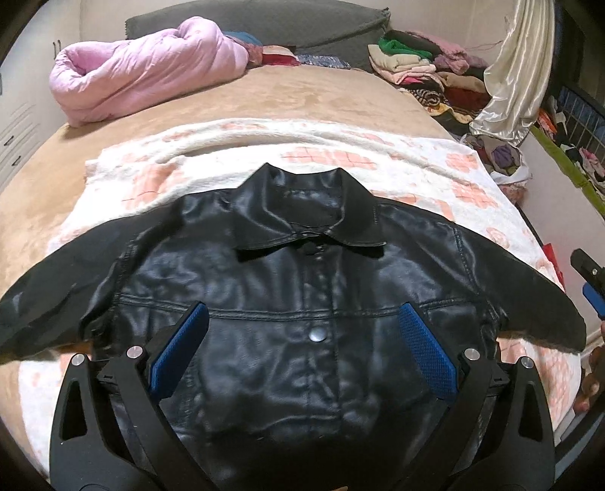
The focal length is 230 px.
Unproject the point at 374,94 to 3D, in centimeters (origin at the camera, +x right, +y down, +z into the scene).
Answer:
(32.3, -65.1, 85.7)

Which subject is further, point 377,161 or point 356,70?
point 356,70

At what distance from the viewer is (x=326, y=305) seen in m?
0.228

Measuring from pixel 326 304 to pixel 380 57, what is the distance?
1.771 meters

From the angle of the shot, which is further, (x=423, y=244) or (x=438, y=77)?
(x=438, y=77)

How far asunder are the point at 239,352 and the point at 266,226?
142mm

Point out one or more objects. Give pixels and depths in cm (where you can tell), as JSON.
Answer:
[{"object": "black leather jacket", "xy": [287, 302], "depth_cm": 22.8}, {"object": "grey headboard", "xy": [264, 22]}, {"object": "tan bed", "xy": [310, 94], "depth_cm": 72.7}, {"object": "bundled pink quilt", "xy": [143, 71], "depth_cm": 49.5}]

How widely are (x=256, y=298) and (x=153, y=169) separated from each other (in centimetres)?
28.1

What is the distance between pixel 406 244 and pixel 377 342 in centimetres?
13.4

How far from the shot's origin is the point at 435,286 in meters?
0.242

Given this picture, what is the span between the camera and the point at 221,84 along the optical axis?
0.783 meters

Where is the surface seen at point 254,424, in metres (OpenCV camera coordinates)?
(-0.039, 0.151, 0.144)

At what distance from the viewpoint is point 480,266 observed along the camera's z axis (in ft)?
0.838

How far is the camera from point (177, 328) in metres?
0.084

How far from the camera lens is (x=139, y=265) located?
211mm

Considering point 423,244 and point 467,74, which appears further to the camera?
point 467,74

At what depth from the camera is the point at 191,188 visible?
0.319 metres

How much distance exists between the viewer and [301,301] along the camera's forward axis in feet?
0.751
